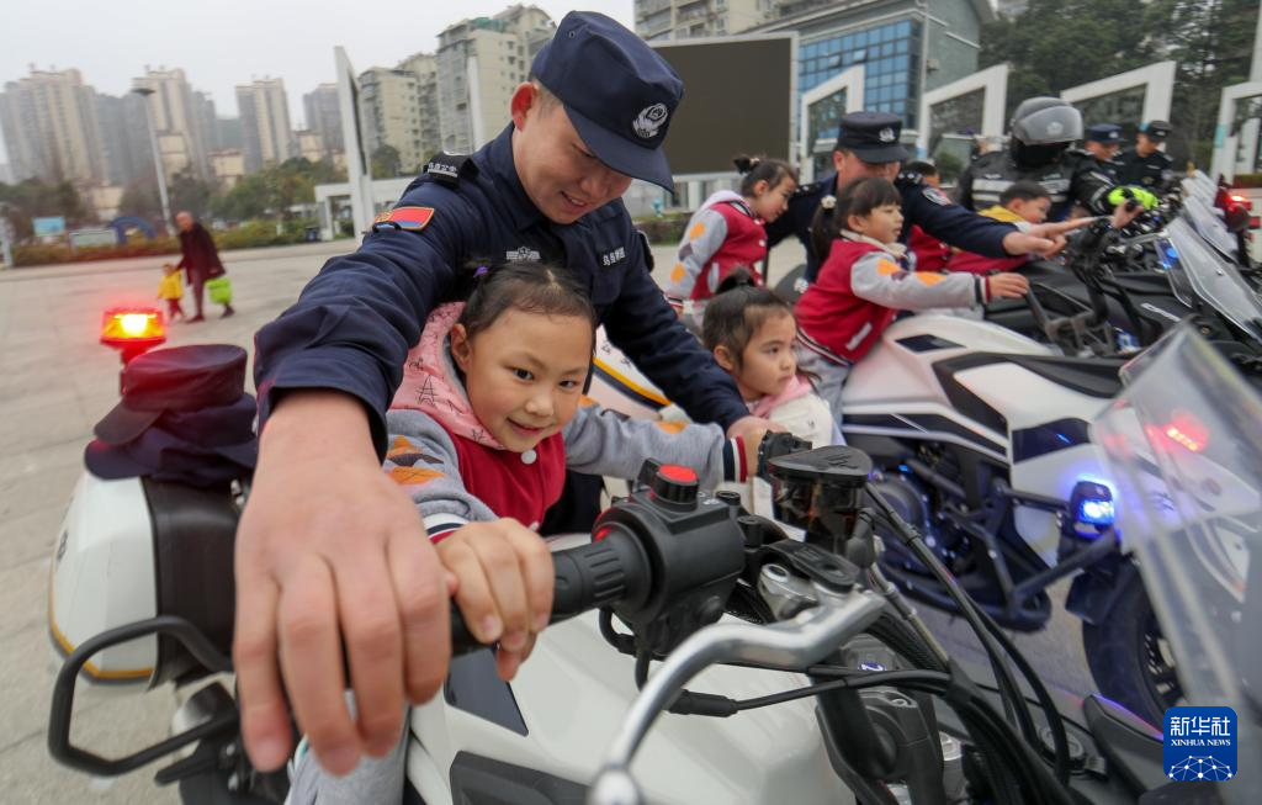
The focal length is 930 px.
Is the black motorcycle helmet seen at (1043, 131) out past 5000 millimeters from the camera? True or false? false
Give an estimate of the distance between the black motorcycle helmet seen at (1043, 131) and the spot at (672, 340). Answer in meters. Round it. 2.00 meters
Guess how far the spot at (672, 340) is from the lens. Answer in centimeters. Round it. 145 centimeters
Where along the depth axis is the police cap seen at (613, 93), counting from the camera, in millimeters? 1026 millimeters
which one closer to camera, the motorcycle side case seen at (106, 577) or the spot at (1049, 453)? the motorcycle side case seen at (106, 577)
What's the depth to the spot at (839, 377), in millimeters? 1970 millimeters
